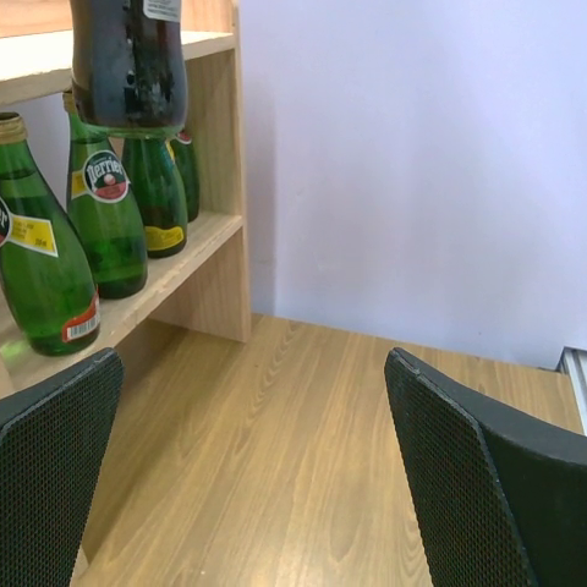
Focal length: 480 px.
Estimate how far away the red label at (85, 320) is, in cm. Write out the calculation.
Physical size ~ 3.8 cm
Edges: (64, 341), (98, 308)
Apparent size = sqrt((98 - 64)**2 + (341 - 308)**2) = 47 px
Distance = focal length * physical size / apparent size = 480 * 3.8 / 47 = 38.8 cm
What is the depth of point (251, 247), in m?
0.821
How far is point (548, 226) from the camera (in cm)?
64.5
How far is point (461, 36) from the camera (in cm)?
56.6
